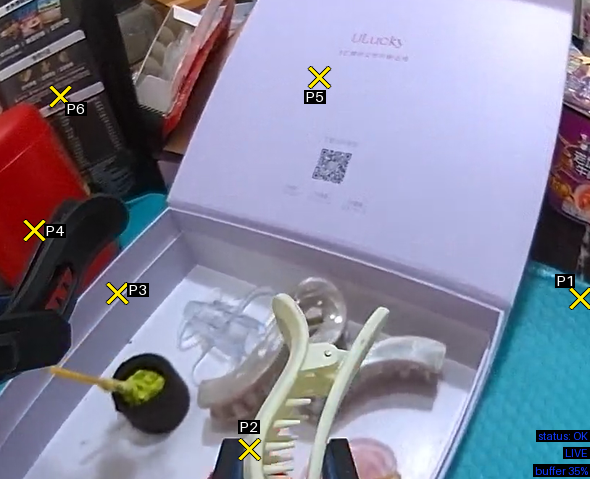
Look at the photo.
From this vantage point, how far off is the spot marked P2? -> About 100 millimetres.
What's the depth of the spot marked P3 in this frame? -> About 270 millimetres.
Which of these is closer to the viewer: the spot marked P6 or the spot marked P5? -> The spot marked P5.
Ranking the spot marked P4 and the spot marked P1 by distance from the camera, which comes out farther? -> The spot marked P4.
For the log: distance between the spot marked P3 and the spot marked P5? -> About 185 millimetres.
